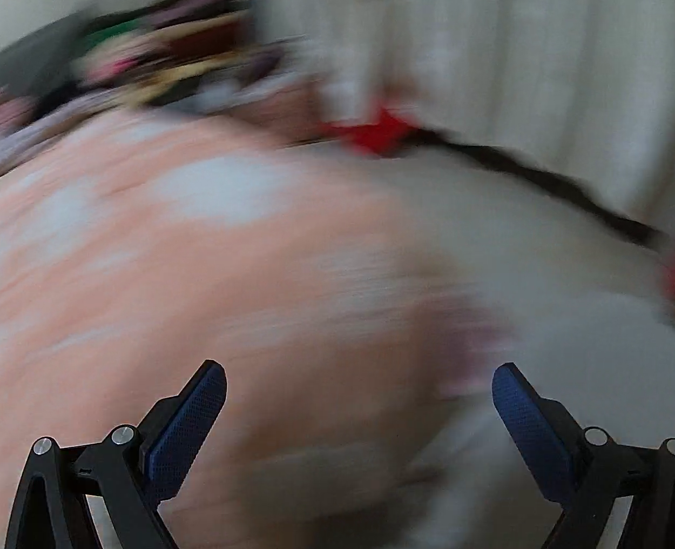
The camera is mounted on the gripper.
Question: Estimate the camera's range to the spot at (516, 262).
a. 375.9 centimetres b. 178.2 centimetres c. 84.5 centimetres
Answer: c

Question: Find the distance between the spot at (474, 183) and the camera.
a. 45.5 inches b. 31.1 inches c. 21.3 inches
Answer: a

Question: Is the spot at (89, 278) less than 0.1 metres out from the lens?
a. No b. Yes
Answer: a

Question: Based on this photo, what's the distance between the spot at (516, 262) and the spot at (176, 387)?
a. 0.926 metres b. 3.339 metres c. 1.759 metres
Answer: a

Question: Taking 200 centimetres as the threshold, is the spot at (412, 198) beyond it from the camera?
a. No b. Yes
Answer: a

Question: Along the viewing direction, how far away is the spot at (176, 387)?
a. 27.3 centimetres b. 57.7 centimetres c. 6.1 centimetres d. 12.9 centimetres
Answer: d

